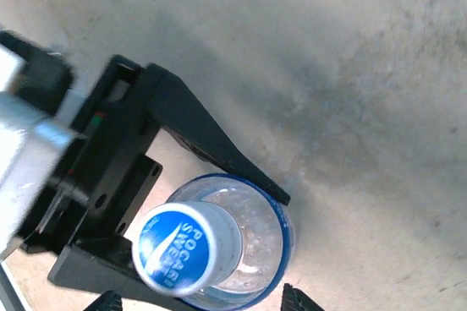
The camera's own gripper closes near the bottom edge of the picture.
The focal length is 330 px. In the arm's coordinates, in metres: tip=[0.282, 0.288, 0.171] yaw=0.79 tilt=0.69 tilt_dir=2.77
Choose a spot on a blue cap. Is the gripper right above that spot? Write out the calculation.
Blue cap: at (186, 248)
Spot straight below the gripper: (237, 286)
Error right in the picture ≈ -0.005 m
Error up in the picture ≈ 0.016 m
Picture right, in the arm's axes = (cos(yaw), sin(yaw)) = (cos(0.79), sin(0.79)) = (0.704, 0.710)
Picture up, in the arm's axes = (-sin(yaw), cos(yaw)) = (-0.710, 0.704)
Move = error right × picture right + error up × picture up = -0.005 × (0.704, 0.710) + 0.016 × (-0.710, 0.704) = (-0.015, 0.008) m
New position = tip + move = (0.282, 0.288) + (-0.015, 0.008) = (0.267, 0.296) m
Length of the move = √((-0.015)² + 0.008²) = 0.017 m
Lined up (within 0.02 m)? 0.017 < 0.02, so yes
